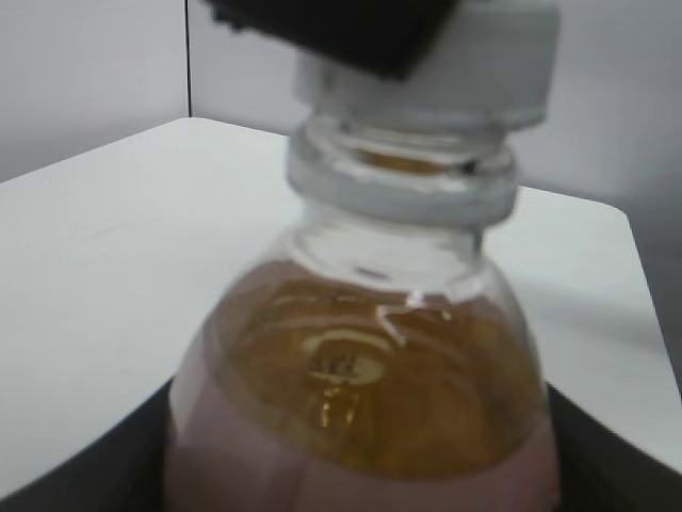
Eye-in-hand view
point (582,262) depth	48 cm
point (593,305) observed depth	42 cm
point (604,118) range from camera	58 cm
